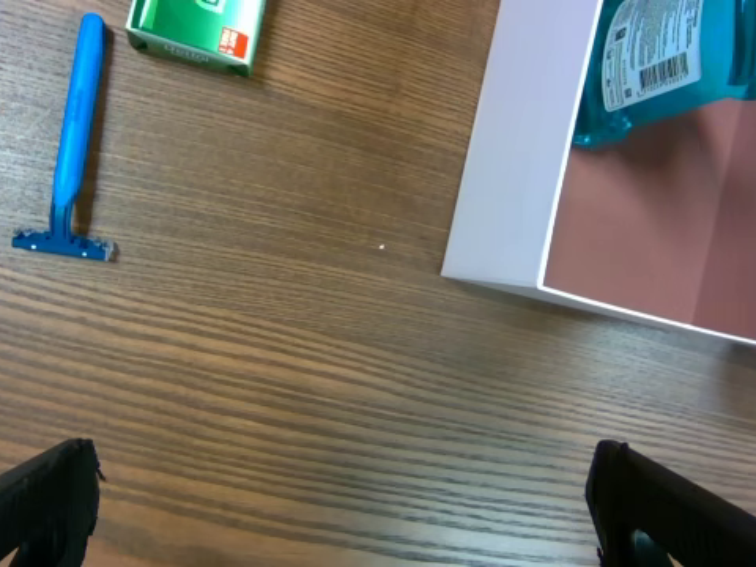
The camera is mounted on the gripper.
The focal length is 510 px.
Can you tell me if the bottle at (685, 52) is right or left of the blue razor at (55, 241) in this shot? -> Right
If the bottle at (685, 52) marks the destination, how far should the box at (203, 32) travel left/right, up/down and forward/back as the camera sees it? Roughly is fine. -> Right 8 inches, down 1 inch, back 0 inches
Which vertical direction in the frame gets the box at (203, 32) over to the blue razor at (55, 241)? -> Down
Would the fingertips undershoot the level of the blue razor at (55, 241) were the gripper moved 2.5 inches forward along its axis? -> Yes
